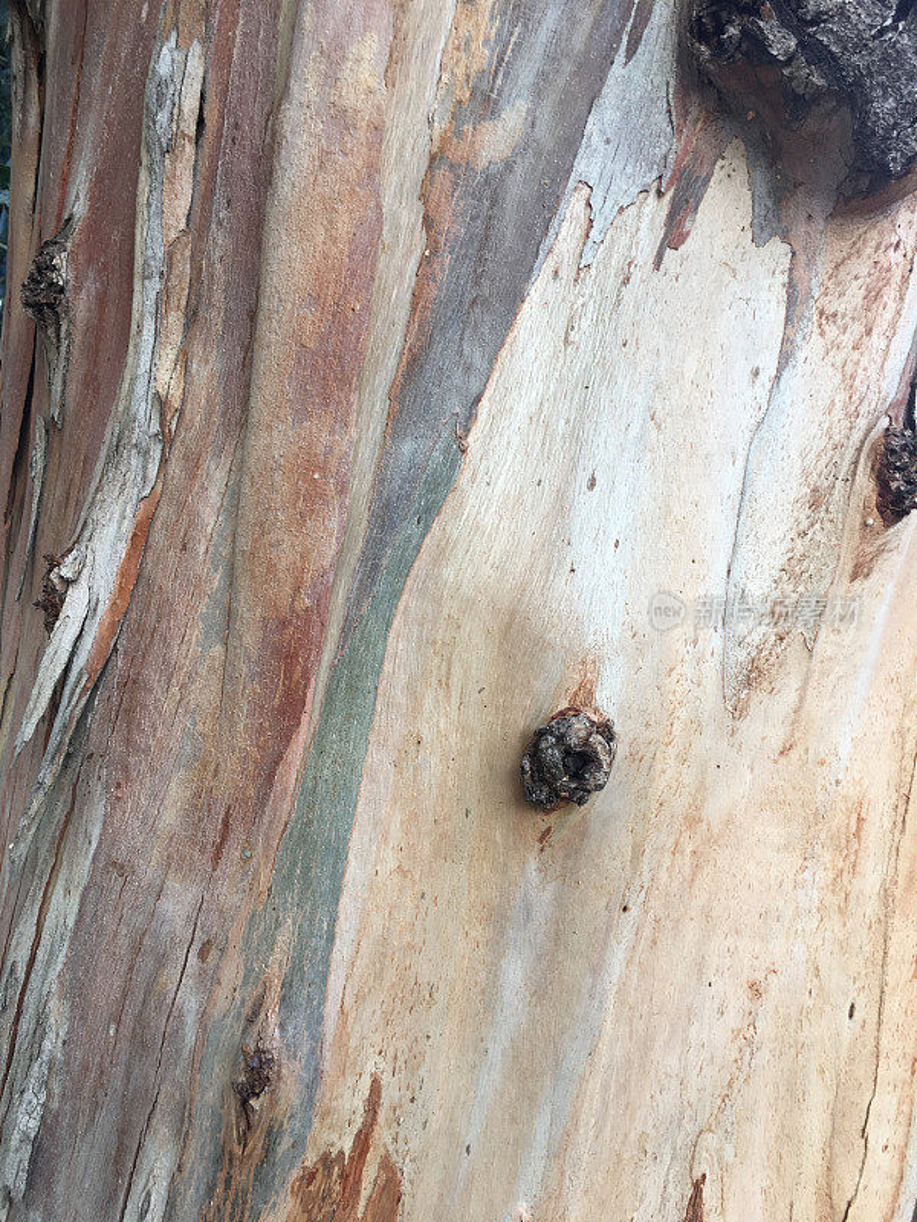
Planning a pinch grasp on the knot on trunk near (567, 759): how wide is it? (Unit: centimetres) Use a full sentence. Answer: From the image, the width of the knot on trunk near (567, 759) is estimated at 4.7 cm.
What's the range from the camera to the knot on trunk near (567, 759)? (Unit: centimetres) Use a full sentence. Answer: Measured from the camera, the knot on trunk near (567, 759) is 64.5 cm away.
